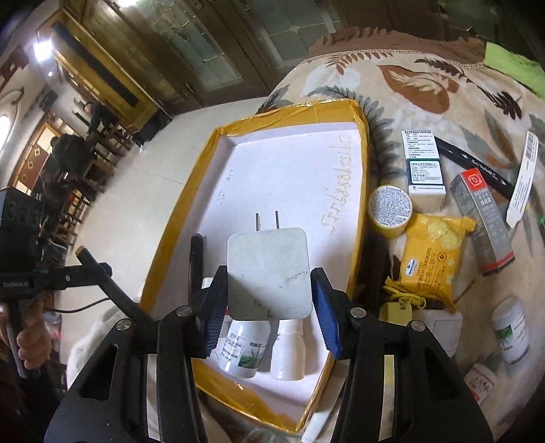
### Say how far pixel [237, 77] is from pixel [141, 327]. Report lengths in centimetres. Answer in JSON.
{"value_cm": 157}

### Quick check: how far is pixel [205, 68] from pixel [225, 185] in centimetres? Answer in JSON.
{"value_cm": 151}

### Farther one, pixel [141, 327] or pixel [277, 193]? Answer in JSON.
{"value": "pixel [277, 193]"}

### When you look at this photo, can you tell me which of the two, pixel [237, 77] or pixel [266, 261], is positioned farther away from the camera that took it? Answer in JSON.
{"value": "pixel [237, 77]"}

